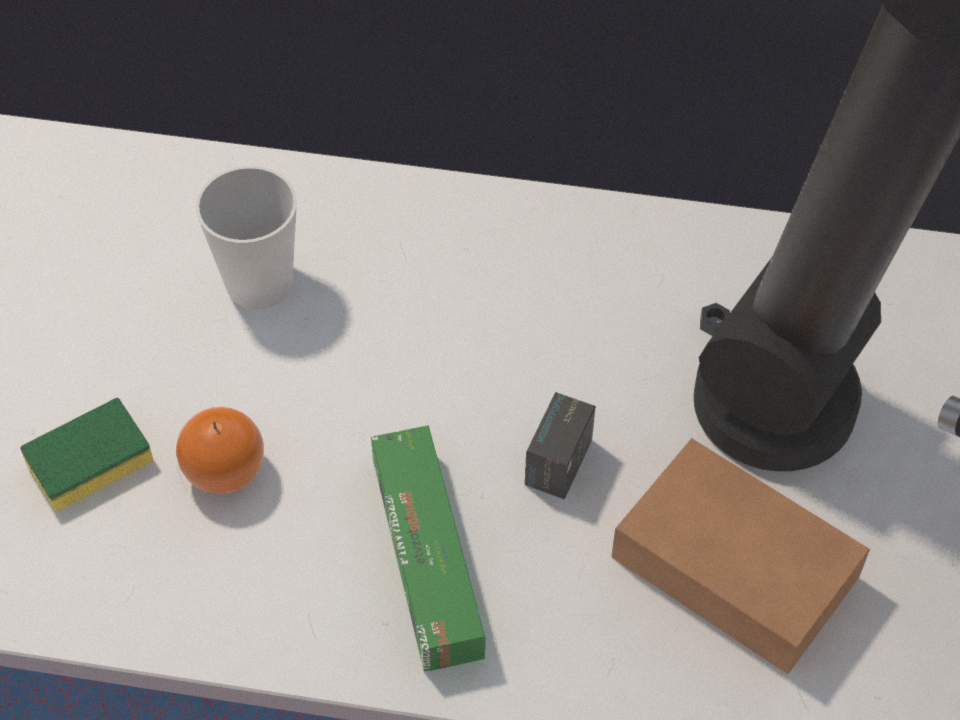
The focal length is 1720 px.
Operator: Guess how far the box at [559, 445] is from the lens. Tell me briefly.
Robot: Around 1.44 m.
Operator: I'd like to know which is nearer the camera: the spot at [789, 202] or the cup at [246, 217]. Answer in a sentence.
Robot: That's the cup at [246, 217].
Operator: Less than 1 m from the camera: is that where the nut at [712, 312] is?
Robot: Nope.
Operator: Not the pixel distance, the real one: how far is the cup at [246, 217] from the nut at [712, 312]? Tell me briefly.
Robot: Around 0.44 m.
